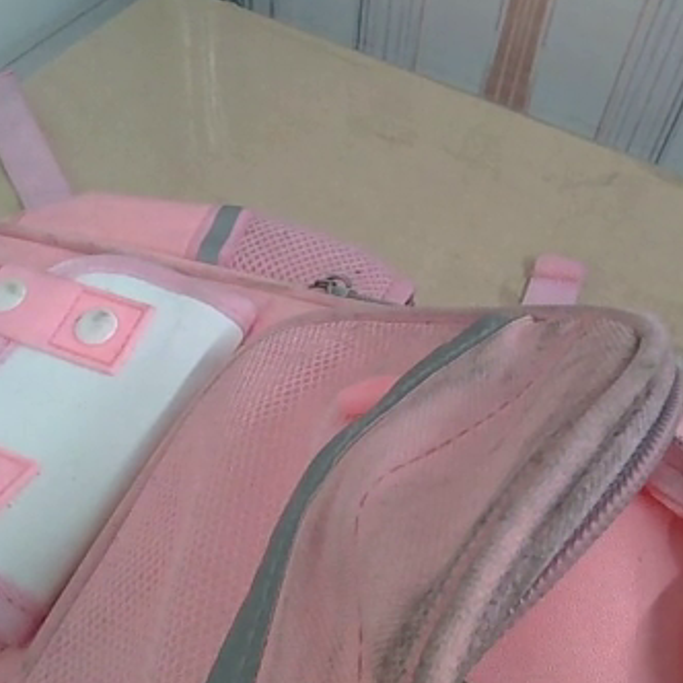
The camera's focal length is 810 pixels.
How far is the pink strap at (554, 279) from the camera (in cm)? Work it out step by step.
Real size ~ 3.0 cm
Endpoints: (529, 279), (583, 279)
Apparent size = 583 - 529 = 54 px
Depth = focal length * real size / apparent size = 810 * 3.0 / 54 = 45.0 cm
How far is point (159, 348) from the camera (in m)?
0.242
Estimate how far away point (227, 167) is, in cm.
45.3
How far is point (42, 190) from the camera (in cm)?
42.5
